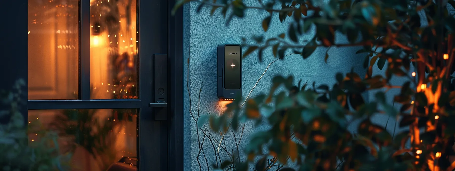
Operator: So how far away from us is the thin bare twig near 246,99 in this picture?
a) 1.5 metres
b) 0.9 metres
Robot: a
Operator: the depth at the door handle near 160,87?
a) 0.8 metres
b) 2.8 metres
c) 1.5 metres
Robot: c
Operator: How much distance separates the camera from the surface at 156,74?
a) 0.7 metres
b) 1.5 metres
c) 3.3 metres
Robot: b
